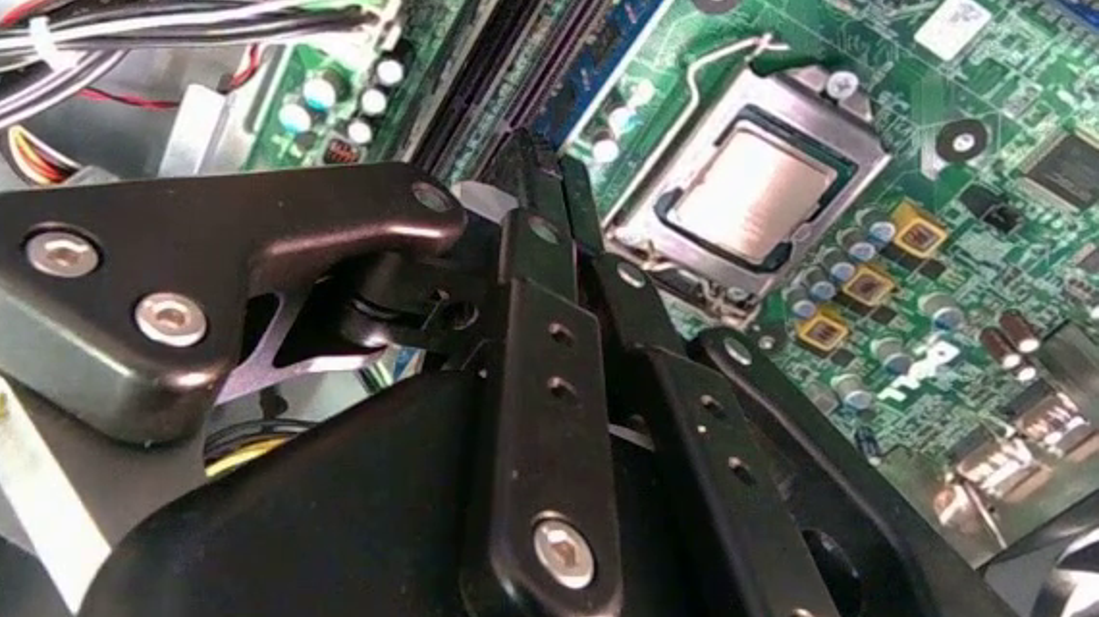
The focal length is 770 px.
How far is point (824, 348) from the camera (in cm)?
21.5
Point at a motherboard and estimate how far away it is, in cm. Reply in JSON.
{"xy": [787, 2], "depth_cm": 17.3}
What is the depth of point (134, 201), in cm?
8.6
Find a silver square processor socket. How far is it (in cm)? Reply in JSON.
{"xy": [758, 189], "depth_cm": 19.2}
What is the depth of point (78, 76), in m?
0.145
